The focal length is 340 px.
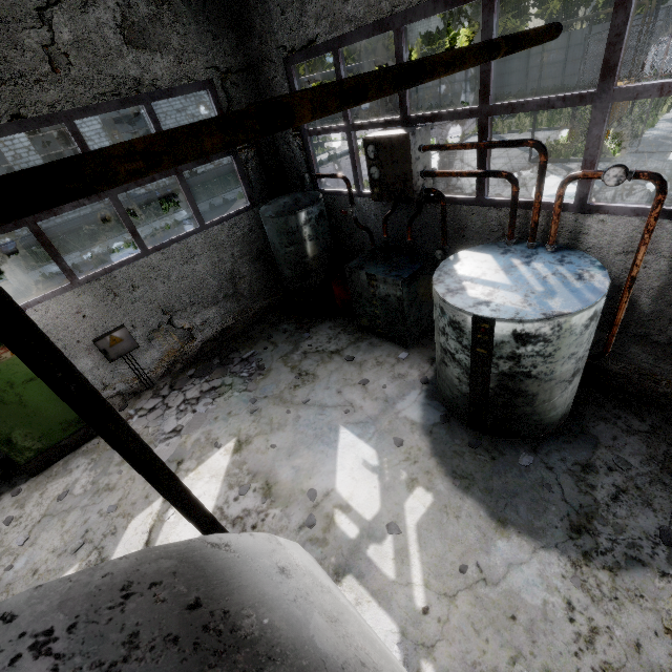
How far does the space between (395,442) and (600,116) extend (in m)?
4.76

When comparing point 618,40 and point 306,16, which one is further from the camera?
point 306,16

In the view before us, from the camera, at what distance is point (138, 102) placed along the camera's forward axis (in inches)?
234

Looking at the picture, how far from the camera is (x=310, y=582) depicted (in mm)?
1779

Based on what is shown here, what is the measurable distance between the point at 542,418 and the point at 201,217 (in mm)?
7326

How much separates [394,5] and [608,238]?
4.16 metres

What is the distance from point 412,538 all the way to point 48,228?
87.3 ft

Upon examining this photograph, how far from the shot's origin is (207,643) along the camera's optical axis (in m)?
1.17

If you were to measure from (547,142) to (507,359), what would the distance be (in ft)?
55.3

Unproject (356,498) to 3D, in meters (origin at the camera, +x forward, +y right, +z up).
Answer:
(4.67, 0.28, -2.25)

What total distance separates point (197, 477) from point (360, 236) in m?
5.68

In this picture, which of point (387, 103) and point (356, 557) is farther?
point (387, 103)

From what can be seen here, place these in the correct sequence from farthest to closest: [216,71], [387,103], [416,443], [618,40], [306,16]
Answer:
[387,103]
[216,71]
[306,16]
[416,443]
[618,40]

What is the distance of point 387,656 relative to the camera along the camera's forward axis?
1668 mm

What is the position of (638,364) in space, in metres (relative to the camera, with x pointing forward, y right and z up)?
(4.76, 4.29, -0.41)

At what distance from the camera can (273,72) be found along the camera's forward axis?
6.69 meters

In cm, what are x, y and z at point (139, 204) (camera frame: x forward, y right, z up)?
(2255, -1321, 884)

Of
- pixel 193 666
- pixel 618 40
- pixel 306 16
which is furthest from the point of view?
pixel 306 16

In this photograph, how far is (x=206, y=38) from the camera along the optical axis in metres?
6.27

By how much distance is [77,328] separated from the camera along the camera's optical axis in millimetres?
6375

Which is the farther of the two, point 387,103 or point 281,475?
point 387,103

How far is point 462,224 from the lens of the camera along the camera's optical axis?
5527mm

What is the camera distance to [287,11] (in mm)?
5707
